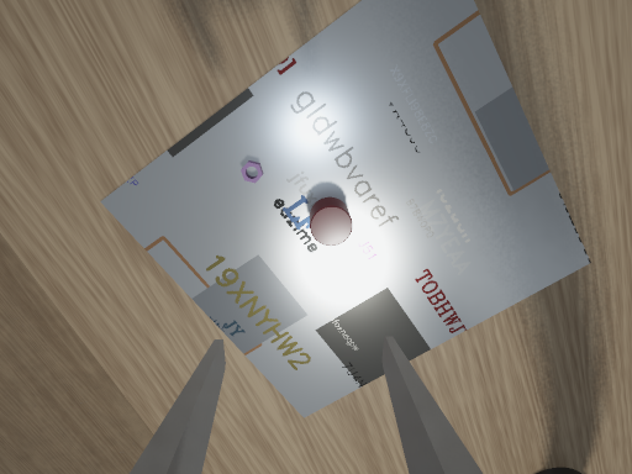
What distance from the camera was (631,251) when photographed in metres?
0.35

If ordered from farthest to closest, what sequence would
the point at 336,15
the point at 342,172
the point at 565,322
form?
the point at 565,322 → the point at 342,172 → the point at 336,15

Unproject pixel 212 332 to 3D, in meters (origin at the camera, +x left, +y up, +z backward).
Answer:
(0.105, -0.097, -0.375)

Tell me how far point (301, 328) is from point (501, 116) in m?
0.27

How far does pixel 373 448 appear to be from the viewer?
440mm

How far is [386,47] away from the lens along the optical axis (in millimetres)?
283

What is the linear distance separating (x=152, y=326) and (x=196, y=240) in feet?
0.36

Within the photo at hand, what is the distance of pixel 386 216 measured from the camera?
0.33m

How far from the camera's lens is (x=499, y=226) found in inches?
13.36

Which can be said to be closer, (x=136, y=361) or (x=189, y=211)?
(x=189, y=211)

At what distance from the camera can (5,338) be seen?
1.27m

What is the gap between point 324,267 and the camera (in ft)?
1.15

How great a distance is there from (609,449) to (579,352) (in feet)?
0.54

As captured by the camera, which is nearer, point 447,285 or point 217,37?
point 217,37

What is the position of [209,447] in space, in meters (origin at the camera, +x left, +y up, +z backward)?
(0.125, -0.247, -0.432)

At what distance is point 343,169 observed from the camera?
317mm

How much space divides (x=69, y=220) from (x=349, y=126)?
0.26m

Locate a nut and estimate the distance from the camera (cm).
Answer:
(248, 177), 31.0 cm

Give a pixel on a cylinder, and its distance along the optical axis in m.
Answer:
(330,221), 0.303 m
